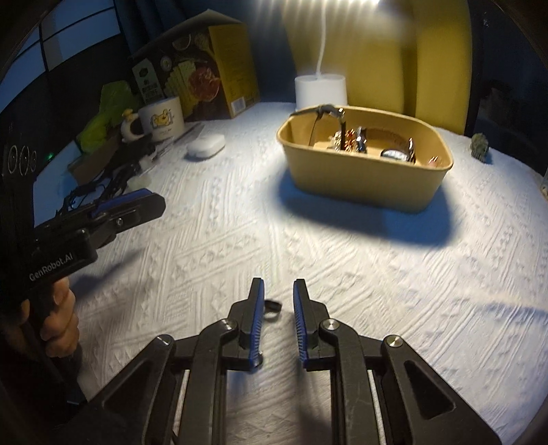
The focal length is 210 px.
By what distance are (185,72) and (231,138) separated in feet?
0.697

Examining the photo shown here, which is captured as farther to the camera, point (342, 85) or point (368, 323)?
point (342, 85)

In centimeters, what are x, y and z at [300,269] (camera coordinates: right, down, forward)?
(1.7, 3.0, 15.2)

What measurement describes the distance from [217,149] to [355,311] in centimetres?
27.2

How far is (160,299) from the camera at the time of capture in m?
0.151

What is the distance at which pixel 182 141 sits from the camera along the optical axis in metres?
0.352

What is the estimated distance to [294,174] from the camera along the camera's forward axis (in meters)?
0.192

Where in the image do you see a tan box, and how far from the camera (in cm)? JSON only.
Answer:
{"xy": [360, 175], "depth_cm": 15.5}

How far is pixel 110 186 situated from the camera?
27.4cm

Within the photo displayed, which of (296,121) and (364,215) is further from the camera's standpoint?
(296,121)

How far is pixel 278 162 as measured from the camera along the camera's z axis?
0.247m

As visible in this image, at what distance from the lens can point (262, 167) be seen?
24.4cm

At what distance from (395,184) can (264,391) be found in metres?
0.175

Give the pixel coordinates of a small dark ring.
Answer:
(273, 307)

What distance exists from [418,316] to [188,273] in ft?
0.596

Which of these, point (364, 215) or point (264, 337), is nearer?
point (264, 337)

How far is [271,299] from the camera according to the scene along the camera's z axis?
137 millimetres

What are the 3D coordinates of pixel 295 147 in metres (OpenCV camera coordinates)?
(0.014, -0.066, 0.160)

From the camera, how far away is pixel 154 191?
10.14 inches
